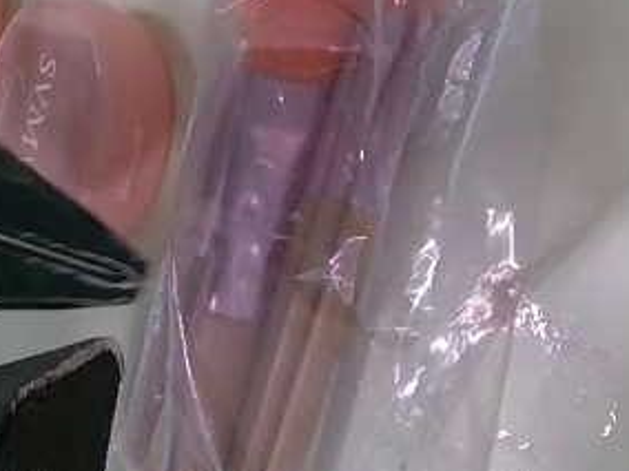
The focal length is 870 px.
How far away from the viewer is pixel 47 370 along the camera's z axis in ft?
0.274

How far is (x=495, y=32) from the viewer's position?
119 millimetres

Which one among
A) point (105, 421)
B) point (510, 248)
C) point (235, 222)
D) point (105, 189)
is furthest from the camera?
point (105, 189)

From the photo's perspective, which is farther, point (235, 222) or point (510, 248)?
point (235, 222)

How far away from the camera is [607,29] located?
110 mm

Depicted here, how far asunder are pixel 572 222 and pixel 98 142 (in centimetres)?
10.1

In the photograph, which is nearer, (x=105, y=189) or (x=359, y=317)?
(x=359, y=317)

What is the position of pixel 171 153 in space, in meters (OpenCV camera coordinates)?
(-0.029, -0.017, 0.179)

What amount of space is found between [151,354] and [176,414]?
1.4 cm

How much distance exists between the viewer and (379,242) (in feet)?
0.434

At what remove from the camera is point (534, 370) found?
11.5cm

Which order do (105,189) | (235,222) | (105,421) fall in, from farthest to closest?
(105,189)
(235,222)
(105,421)

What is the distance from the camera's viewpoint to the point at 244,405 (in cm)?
14.6

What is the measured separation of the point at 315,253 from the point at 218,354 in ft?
0.092

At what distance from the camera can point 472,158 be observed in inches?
4.79

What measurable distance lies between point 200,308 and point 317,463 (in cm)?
3.4

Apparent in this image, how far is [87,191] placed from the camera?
179mm

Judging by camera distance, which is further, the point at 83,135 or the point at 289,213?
the point at 83,135

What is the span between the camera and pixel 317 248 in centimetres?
13.6

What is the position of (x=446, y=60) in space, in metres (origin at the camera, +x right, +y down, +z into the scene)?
(0.019, -0.025, 0.125)

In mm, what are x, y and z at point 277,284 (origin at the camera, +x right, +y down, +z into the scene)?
(-6, 8, 140)

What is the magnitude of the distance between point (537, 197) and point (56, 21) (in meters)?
0.121

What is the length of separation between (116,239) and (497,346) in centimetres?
5.9
